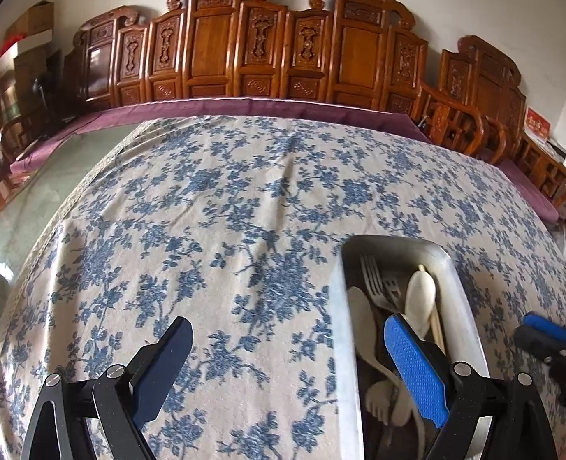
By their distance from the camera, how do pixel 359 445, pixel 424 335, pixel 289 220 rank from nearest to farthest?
1. pixel 359 445
2. pixel 424 335
3. pixel 289 220

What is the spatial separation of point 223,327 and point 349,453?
150 mm

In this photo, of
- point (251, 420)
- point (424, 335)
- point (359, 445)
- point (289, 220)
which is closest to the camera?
point (359, 445)

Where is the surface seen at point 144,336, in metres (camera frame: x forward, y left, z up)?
(0.193, 0.130, -0.096)

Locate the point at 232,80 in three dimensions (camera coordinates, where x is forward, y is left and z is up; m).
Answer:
(1.053, 0.246, 0.725)

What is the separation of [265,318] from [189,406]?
10.6 cm

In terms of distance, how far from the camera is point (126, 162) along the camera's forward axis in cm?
40.4

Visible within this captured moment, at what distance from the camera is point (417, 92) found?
1010 millimetres

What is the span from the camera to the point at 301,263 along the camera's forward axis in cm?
26.8

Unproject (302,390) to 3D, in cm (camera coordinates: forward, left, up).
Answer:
(17.4, -1.6, -12.9)

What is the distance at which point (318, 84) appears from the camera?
3.459ft

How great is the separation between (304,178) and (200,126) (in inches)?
11.31

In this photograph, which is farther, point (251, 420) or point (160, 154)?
point (160, 154)

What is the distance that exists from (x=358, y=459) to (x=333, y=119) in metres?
0.985

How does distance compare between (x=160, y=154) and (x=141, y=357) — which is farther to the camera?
(x=160, y=154)

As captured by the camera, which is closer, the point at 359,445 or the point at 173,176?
the point at 359,445

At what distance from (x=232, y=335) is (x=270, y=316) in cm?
4.0

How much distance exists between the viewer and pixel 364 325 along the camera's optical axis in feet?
0.667

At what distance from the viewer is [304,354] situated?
198mm

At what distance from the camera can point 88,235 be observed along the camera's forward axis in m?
0.272

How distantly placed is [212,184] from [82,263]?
21.5cm

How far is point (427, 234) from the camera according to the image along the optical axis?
31.9 cm

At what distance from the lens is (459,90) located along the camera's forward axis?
0.970 metres
